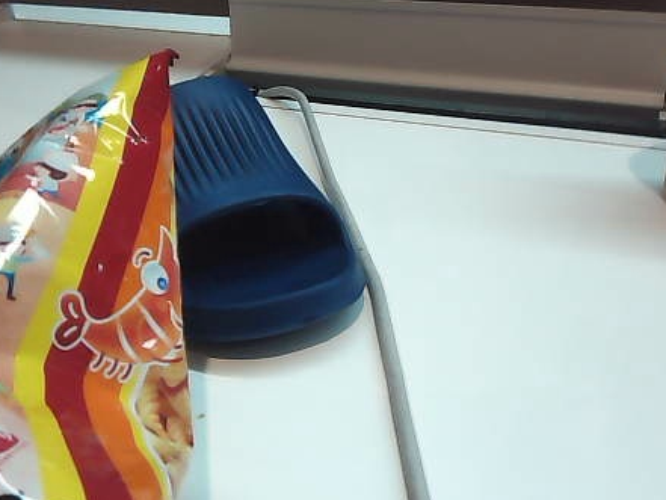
Depth estimate for the spot at pixel (443, 414), please.
Answer: approximately 277 millimetres
depth from camera for the spot at pixel (76, 141)
Answer: approximately 189 millimetres
how far away is the spot at pixel (555, 49) from the camera in this shot
Answer: approximately 561 millimetres
Depth estimate for the spot at pixel (231, 162), please.
Answer: approximately 339 millimetres
Quick one: depth of the spot at pixel (650, 286)?
Answer: approximately 346 millimetres
